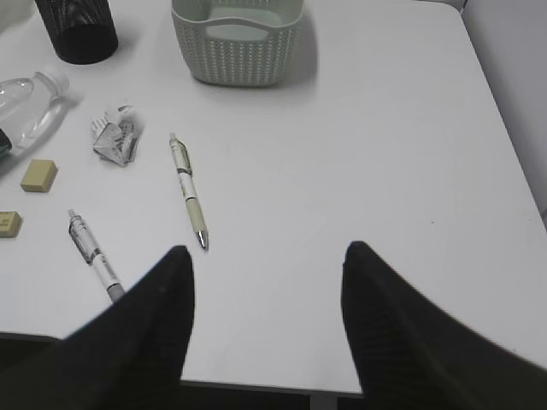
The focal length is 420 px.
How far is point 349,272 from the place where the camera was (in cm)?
11.3

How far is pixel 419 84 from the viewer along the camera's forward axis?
1.765ft

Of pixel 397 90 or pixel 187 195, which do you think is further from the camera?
pixel 397 90

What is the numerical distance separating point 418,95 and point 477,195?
155 mm

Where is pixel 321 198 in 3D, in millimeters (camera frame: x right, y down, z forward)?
(47, 9, 423)

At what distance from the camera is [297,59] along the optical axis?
556 millimetres

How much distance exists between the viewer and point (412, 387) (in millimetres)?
72

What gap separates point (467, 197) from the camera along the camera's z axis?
0.435 metres

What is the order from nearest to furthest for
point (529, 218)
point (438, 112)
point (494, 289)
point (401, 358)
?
point (401, 358) → point (494, 289) → point (529, 218) → point (438, 112)

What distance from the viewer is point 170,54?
0.545m

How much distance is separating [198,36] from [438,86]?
30.5 cm

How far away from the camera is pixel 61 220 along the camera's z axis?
1.279 feet

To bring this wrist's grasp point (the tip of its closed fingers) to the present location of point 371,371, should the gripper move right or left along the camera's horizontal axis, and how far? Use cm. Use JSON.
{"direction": "right", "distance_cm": 2.3}

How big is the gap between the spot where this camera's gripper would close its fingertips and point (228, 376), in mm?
232

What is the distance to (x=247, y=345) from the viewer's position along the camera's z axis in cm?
33.3

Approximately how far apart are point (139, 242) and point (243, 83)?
0.757 feet

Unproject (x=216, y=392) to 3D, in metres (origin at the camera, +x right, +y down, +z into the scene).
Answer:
(-0.046, 0.161, 0.334)

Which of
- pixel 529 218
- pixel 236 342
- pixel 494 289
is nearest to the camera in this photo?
pixel 236 342

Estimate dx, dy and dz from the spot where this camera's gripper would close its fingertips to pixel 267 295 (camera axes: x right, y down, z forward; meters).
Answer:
(-0.005, 0.066, 0.237)

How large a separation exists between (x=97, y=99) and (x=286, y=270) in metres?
0.301

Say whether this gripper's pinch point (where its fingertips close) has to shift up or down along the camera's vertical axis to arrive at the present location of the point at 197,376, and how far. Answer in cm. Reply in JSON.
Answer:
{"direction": "down", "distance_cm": 11.5}

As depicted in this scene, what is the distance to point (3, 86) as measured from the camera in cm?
42.2

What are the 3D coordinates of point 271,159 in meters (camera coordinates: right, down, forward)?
(-0.004, -0.032, 0.450)

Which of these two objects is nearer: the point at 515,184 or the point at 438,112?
the point at 515,184

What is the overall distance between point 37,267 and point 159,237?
10.3 centimetres

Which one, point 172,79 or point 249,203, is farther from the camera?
point 172,79

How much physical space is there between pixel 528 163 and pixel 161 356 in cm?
49.6
